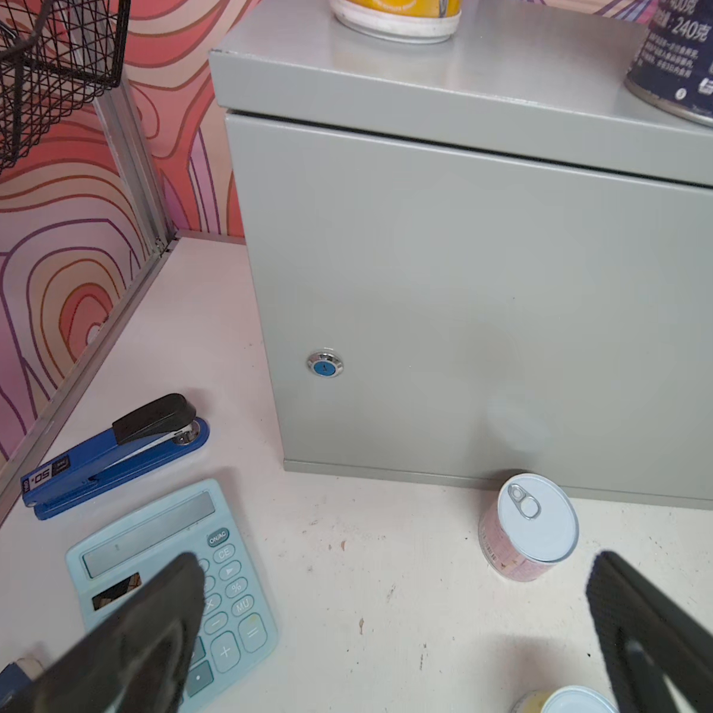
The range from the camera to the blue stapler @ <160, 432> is 0.380m.
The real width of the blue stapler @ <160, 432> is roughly 0.054m.
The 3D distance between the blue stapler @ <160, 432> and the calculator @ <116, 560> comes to 0.104m.
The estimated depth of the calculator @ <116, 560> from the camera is 0.321m.
